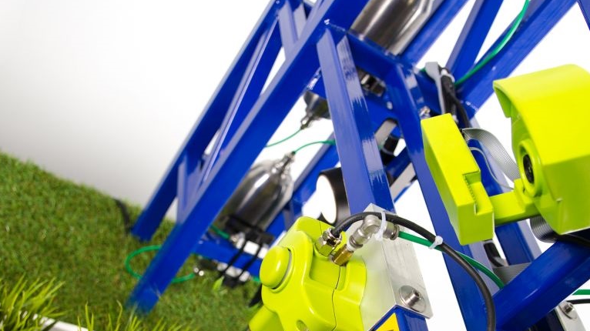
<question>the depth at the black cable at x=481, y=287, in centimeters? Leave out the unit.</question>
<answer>70.8</answer>
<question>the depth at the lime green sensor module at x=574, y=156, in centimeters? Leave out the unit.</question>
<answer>58.7</answer>
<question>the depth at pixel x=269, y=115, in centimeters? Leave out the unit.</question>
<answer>138.4</answer>
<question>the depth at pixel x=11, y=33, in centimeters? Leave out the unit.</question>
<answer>183.1</answer>
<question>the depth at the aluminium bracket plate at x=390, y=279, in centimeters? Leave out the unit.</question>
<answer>75.7</answer>
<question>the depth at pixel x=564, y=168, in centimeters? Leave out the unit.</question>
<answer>59.3</answer>
